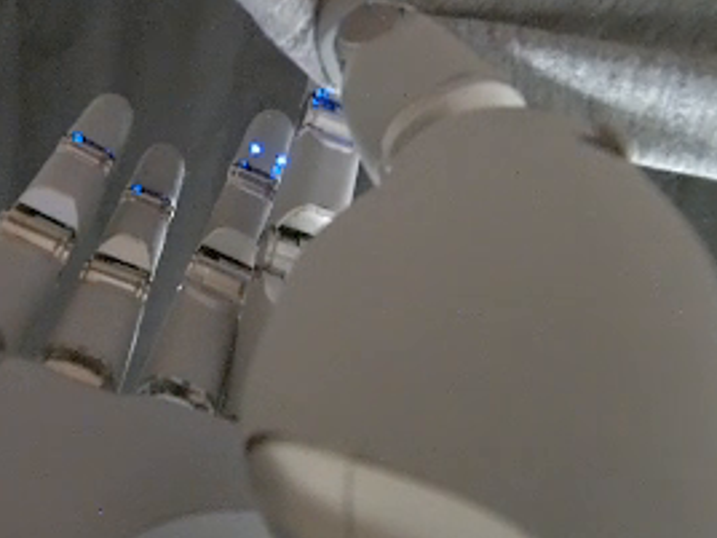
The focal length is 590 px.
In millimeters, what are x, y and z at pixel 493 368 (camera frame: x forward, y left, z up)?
(52, -10, -7)

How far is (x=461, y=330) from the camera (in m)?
0.053

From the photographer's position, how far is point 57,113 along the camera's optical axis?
0.514 metres

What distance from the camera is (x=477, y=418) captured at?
4.9 centimetres

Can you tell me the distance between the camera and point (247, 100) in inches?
20.39

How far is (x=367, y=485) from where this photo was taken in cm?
4.7

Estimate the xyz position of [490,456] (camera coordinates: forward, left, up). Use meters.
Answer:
(0.048, -0.009, -0.013)

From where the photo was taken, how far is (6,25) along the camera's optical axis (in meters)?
0.473

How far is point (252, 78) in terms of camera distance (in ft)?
1.668

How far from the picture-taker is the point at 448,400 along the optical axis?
0.164 feet

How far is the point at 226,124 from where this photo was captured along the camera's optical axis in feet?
1.725

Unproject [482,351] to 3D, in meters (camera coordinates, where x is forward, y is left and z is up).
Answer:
(0.052, -0.009, -0.006)
